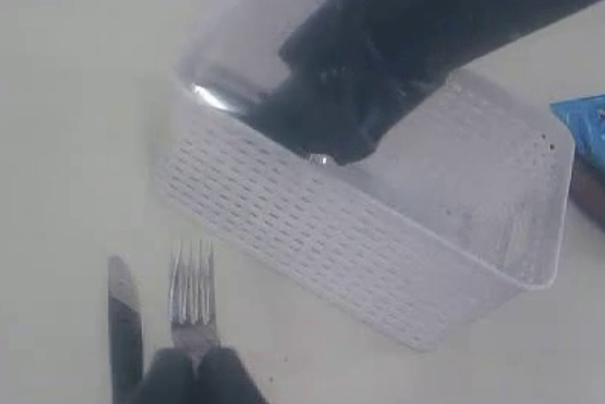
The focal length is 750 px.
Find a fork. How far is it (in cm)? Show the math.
Pixel: (192, 273)
Endpoints: (170, 306), (214, 303)
Size in the image = √((214 - 170)² + (306 - 303)²) = 44 px
Actual size ≈ 2.5 cm
Distance from the camera = focal length × actual size / size in the image = 750 × 2.5 / 44 = 42.6 cm
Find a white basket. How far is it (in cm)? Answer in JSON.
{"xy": [419, 237], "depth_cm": 36.5}
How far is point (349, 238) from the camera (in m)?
0.390
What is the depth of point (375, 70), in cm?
35.9
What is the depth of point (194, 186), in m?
0.431
